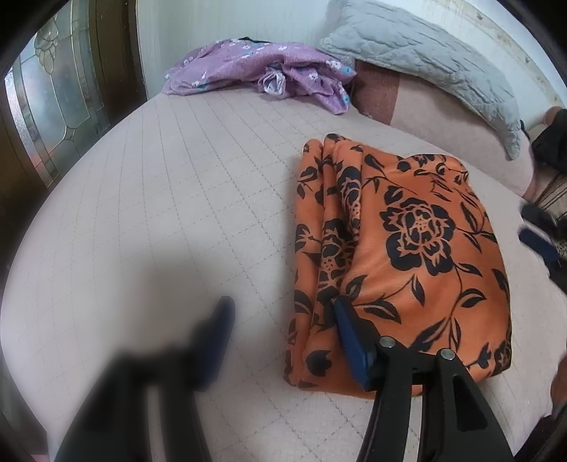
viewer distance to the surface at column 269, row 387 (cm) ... 12
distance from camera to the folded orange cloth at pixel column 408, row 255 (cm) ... 13
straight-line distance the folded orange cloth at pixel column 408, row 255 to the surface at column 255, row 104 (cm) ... 38
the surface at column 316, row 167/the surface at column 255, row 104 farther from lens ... surface at column 255, row 104
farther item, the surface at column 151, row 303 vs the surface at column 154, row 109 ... surface at column 154, row 109
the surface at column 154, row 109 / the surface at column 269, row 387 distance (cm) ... 53
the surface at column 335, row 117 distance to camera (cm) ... 36
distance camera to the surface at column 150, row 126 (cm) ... 31
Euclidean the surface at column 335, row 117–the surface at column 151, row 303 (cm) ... 41
